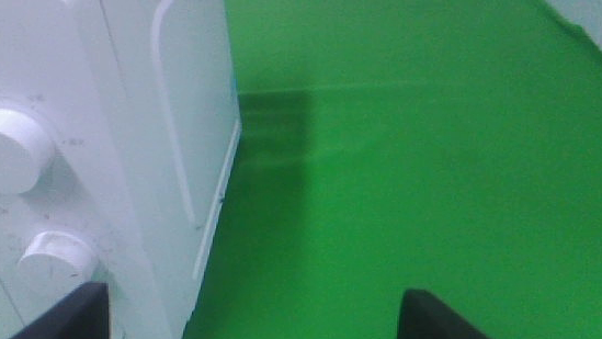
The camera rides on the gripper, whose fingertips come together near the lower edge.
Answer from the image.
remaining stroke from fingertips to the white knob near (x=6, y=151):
13.4 cm
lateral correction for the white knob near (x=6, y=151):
left
